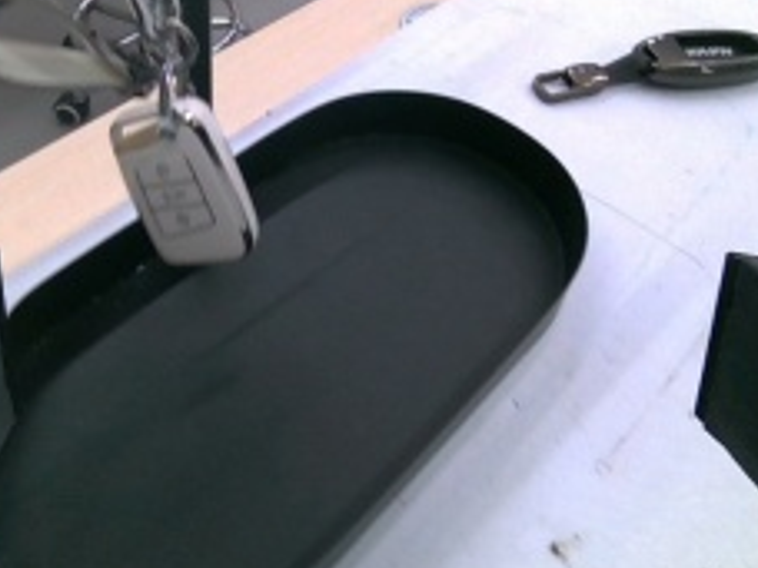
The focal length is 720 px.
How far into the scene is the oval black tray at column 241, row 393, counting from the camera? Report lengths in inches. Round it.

Roughly 12in from the viewpoint.

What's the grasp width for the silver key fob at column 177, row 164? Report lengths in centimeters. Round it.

Close to 4cm.

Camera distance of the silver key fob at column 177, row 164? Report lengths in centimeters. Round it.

Estimated at 24cm.

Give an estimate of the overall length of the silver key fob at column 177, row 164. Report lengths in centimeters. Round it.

around 6cm

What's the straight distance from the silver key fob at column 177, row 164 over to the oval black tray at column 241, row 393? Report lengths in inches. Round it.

Just about 4in.

